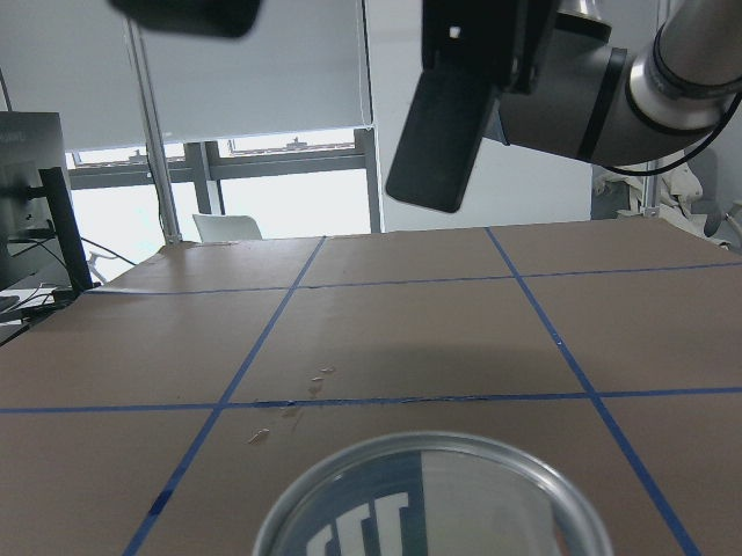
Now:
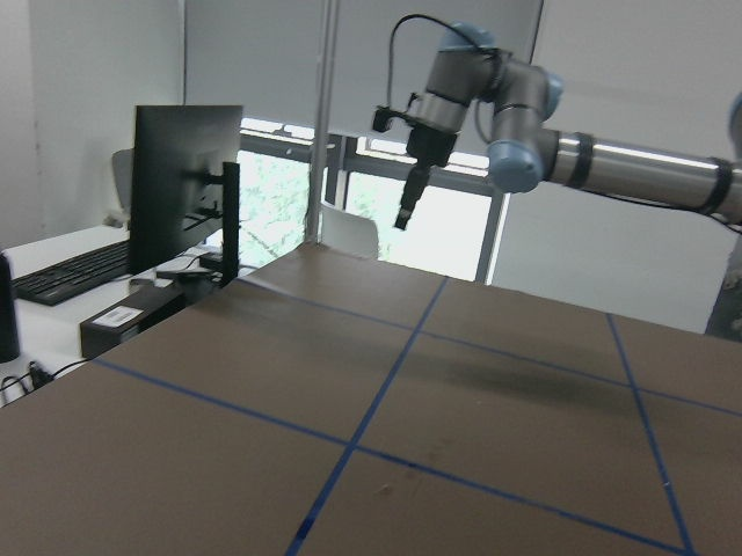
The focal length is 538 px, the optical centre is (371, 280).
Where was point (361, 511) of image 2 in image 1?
[231, 463]
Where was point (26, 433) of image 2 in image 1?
out of view
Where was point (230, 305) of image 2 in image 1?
[77, 317]
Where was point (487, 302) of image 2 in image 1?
[367, 247]
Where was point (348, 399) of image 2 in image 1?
[216, 365]
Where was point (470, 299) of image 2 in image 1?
[349, 248]
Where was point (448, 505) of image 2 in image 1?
[332, 428]
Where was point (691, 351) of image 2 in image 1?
[570, 234]
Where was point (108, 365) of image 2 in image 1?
out of view
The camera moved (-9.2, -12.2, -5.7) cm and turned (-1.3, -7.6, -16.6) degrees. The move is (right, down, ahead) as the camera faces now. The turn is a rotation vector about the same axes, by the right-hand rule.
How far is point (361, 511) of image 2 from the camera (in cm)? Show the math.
Match in image 1: (231, 463)
Lens distortion: small
Corrected for the turn = (231, 463) rotated by (1.3, 7.6, 16.6) degrees = (262, 409)
Parallax in y = 409 - 511 = -102 px
Pixels from centre = 409 - 280 = 129 px
Depth = (focal length * move down - pixels from centre * move ahead) / parallax = (538 * (-12.2) - 129 * (-5.7)) / (-102) = (-6563.6 - (-735.3)) / (-102) = -5828.3 / (-102) = 57.1 cm
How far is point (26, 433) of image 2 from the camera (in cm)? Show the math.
Match in image 1: out of view, so can't triangulate
Depth ≈ 58.8 cm
